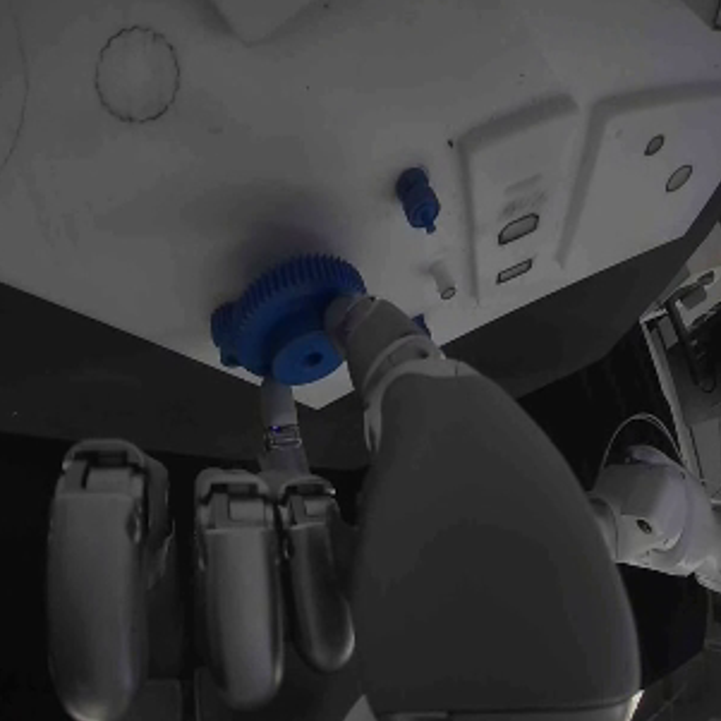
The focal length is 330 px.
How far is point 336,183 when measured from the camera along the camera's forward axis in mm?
120

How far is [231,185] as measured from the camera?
0.343 feet

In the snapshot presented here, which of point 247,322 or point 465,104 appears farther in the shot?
point 247,322

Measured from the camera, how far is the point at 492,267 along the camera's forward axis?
0.599 ft

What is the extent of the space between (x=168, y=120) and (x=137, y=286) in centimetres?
6.4

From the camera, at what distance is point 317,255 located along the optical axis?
135mm

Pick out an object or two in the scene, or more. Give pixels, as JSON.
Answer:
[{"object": "board", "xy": [271, 34]}, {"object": "gear", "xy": [281, 324]}]

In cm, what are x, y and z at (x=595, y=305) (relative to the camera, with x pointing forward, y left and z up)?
(30.5, -25.9, 6.0)

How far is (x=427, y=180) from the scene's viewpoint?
126 mm

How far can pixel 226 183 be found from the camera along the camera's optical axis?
0.10m

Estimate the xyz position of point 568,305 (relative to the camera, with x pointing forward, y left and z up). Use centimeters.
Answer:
(28.6, -20.7, 5.2)

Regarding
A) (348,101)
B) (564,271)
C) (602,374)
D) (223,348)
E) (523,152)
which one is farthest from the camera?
(602,374)

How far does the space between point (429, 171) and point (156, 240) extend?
10.9cm

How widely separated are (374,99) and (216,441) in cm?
27.6

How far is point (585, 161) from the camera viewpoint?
13.0 centimetres

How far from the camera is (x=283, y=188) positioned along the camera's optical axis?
0.11m

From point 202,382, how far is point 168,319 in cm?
6.5

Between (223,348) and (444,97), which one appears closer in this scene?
(444,97)
